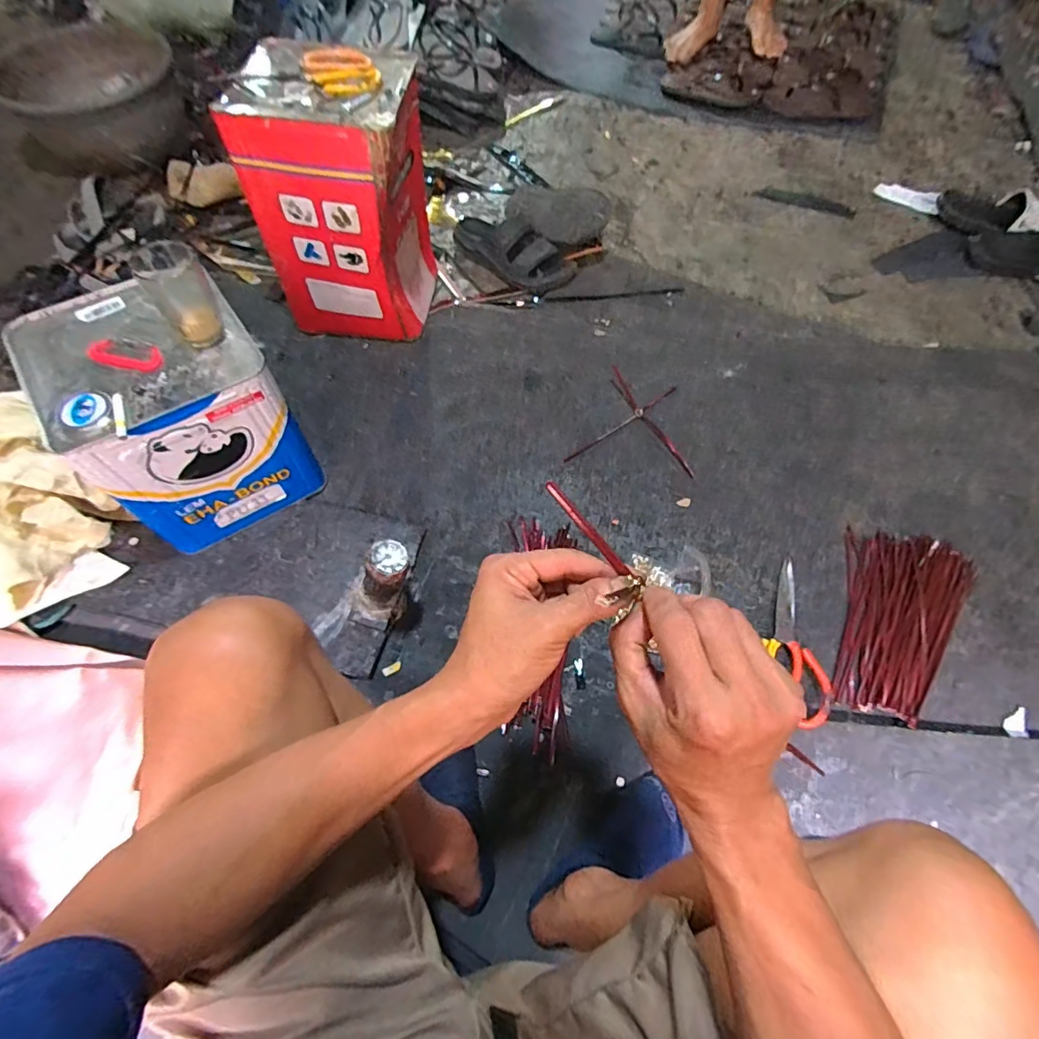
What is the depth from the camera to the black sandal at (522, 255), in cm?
101.7
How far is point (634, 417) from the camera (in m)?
0.869
